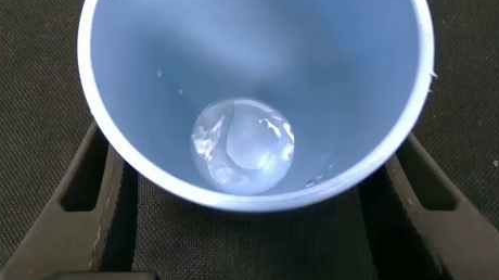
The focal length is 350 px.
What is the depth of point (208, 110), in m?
0.154
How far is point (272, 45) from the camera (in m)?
0.126
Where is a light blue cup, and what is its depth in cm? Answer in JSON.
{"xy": [271, 14], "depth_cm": 11.4}
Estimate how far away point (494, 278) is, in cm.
6.6
